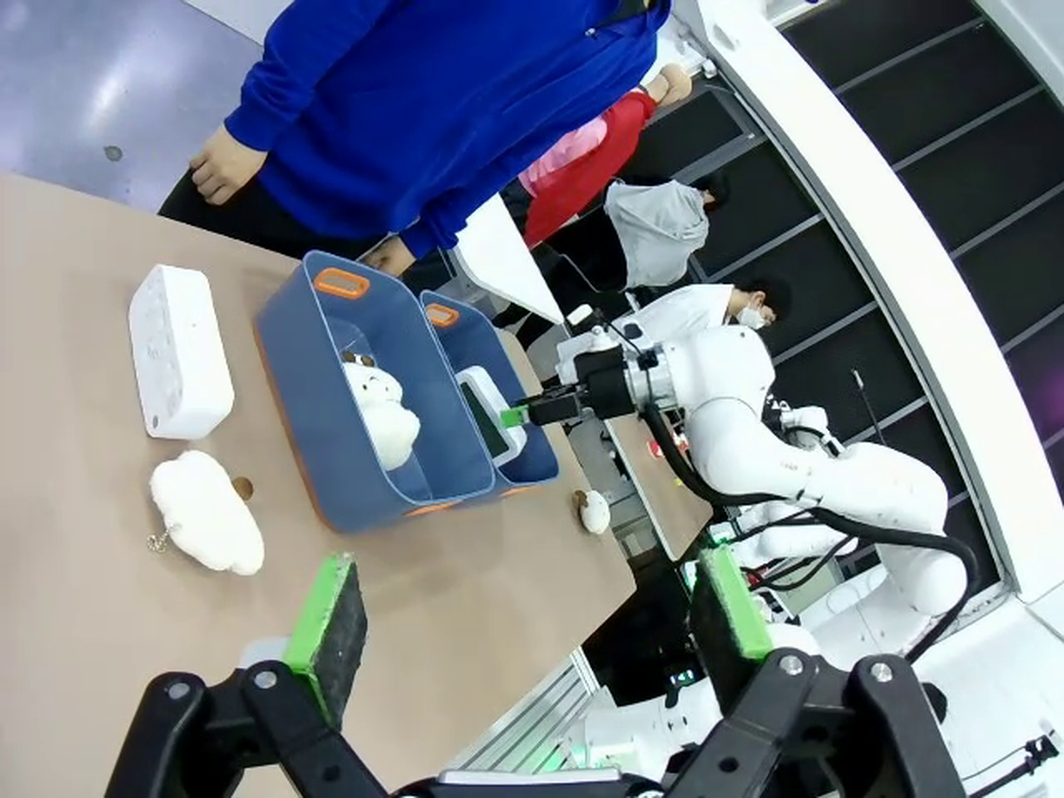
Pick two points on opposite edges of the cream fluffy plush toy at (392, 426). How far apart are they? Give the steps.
True size ≈ 10.8 cm
Endpoints: (369, 365), (406, 460)
Apparent size = √((406 - 369)² + (460 - 365)²) = 102 px
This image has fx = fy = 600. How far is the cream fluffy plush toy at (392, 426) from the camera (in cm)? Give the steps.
Distance from the camera = focal length · true size / apparent size = 600 · 10.8 / 102 = 63.5 cm
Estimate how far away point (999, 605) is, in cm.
308.2
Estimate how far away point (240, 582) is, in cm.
41.8
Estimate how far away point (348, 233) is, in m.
0.85
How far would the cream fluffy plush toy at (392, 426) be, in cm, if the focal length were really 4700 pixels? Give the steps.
Distance from the camera = focal length · true size / apparent size = 4700 · 10.8 / 102 = 497.6 cm
